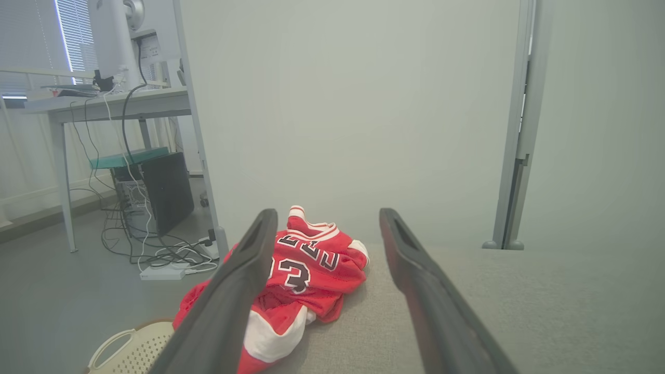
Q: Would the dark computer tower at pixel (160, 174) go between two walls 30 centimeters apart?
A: No.
